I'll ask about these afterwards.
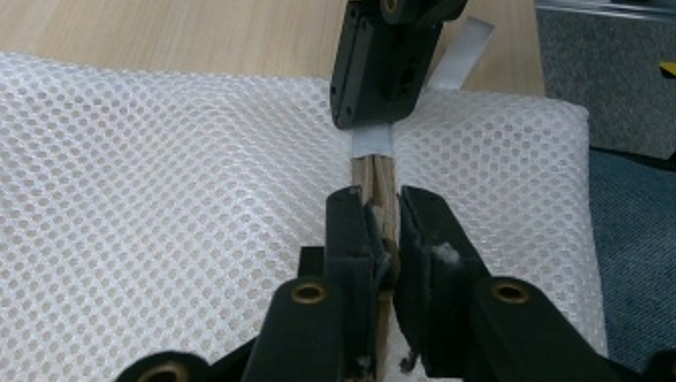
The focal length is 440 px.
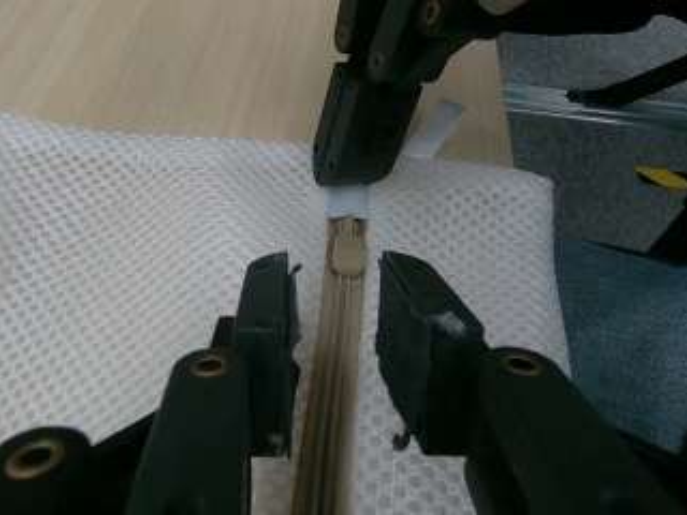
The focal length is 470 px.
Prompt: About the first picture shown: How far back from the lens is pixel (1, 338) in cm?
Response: 12.2

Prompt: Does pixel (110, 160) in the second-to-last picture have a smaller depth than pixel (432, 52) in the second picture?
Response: no

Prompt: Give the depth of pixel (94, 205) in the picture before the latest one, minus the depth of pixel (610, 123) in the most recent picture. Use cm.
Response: -101.3

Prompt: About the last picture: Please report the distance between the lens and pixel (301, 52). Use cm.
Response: 21.5

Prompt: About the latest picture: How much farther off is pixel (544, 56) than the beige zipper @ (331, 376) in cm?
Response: 109.1

